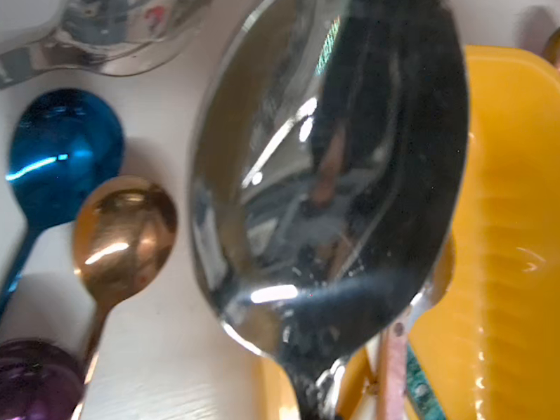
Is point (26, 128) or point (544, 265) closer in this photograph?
point (26, 128)

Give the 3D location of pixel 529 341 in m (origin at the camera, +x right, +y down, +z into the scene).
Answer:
(0.134, 0.066, 0.247)

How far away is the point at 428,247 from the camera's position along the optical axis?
10.7cm

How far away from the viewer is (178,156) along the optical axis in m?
0.22

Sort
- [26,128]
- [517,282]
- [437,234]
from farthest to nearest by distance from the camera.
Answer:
[517,282]
[26,128]
[437,234]

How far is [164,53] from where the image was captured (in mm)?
208

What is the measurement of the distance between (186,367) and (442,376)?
14.4cm

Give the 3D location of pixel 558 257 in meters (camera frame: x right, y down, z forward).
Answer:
(0.138, 0.022, 0.225)

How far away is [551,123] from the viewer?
0.696ft

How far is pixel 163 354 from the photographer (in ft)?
0.73

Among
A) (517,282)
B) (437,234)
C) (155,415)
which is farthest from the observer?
(517,282)

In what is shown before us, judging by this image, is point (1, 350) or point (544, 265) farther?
point (544, 265)

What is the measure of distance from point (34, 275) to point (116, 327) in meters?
0.04

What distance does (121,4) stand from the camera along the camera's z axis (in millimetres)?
190

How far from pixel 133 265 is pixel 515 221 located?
0.635ft

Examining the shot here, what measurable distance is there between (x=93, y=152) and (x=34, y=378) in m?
0.08

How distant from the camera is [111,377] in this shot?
218 mm

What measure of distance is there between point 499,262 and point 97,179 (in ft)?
0.69

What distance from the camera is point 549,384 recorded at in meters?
0.24

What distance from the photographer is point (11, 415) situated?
19.2 centimetres

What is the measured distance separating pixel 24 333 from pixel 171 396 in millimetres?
67

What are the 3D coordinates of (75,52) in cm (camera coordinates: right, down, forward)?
(-8.3, -6.1, 19.8)

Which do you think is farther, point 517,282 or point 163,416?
point 517,282
